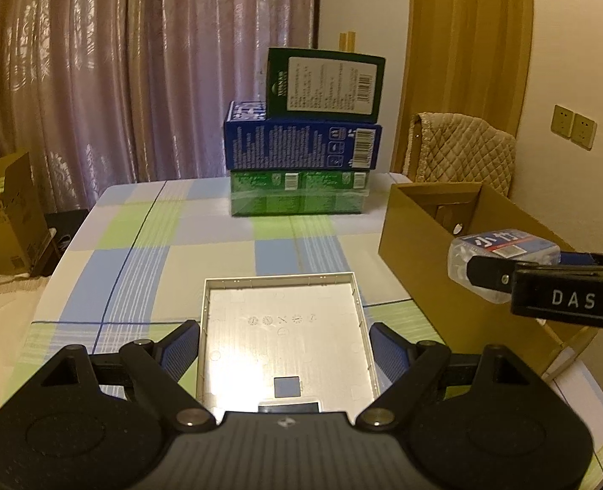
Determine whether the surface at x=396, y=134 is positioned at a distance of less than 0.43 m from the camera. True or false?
False.
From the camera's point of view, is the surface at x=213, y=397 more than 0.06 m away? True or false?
True.
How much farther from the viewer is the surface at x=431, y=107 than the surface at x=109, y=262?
0.296 m.
